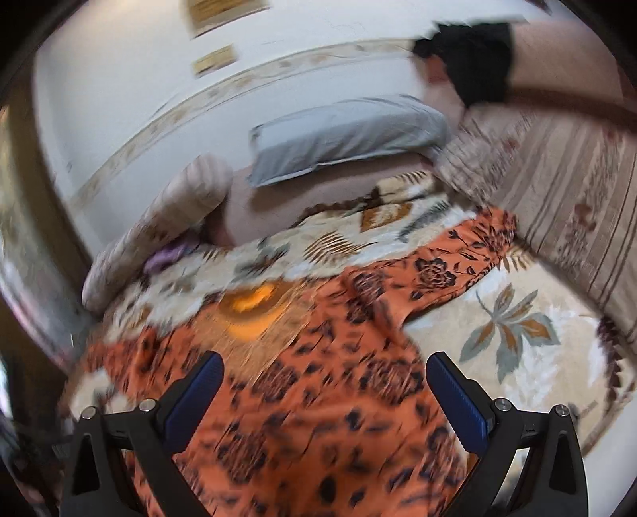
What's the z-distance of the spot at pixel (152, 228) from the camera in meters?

0.553

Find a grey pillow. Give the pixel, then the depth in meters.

(342, 139), 0.556 m

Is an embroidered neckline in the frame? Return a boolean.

True

